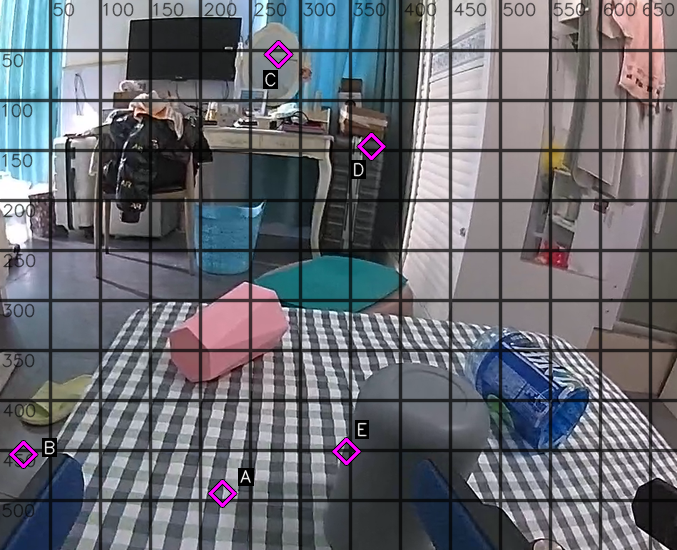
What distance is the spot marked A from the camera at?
0.238 metres.
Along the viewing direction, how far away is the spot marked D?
2.321 metres.
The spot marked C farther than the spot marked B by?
1.664 metres.
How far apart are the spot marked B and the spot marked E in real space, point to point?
0.970 metres.
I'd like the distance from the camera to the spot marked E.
0.208 metres.
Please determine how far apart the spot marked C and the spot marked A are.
2.657 metres.
